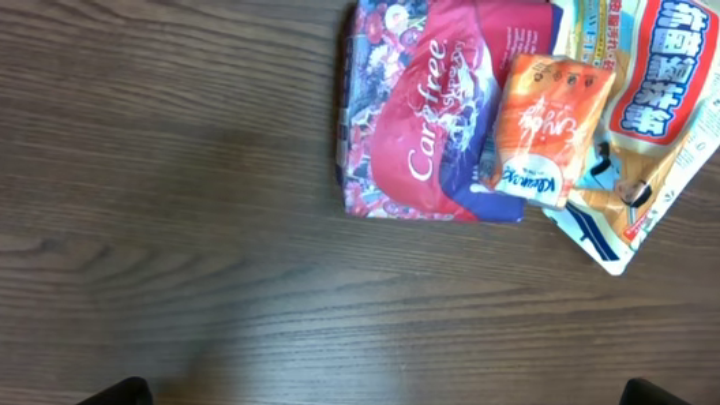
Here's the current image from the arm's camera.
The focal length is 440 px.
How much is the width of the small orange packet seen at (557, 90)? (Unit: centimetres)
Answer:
5.0
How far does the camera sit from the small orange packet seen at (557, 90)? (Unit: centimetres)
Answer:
22.9
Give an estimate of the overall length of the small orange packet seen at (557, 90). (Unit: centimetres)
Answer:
7.3
